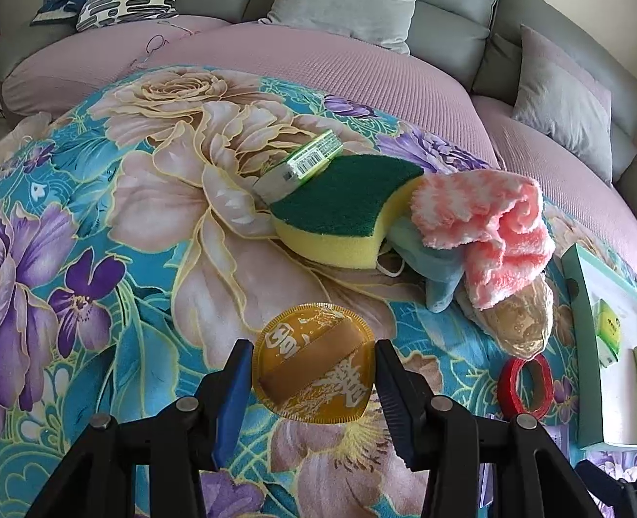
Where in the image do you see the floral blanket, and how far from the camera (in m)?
(68, 228), 0.175 m

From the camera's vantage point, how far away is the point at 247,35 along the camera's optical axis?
1.702ft

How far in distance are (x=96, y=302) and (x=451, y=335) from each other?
239 mm

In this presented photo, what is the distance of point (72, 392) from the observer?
116 mm

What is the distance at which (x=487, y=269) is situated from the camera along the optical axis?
137mm

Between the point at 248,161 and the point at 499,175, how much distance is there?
19.8 cm

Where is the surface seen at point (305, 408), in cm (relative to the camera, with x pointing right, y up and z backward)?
(-0.5, -5.6, -10.3)

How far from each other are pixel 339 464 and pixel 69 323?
0.601 ft

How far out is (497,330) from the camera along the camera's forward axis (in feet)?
0.572

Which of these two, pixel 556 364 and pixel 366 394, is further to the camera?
pixel 556 364

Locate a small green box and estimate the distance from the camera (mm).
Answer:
(307, 162), 199 mm

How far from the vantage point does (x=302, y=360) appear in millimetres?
109

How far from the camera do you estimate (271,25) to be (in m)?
0.600

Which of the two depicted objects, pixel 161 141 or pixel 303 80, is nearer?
pixel 161 141

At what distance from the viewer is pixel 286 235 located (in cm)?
19.0

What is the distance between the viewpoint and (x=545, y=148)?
0.519 m

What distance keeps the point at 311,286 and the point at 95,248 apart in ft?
0.518

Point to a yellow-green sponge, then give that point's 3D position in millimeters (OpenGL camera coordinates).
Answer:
[341, 218], at (13, 23, -169)

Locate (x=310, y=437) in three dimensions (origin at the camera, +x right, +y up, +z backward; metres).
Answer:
(-0.004, -0.095, -0.140)
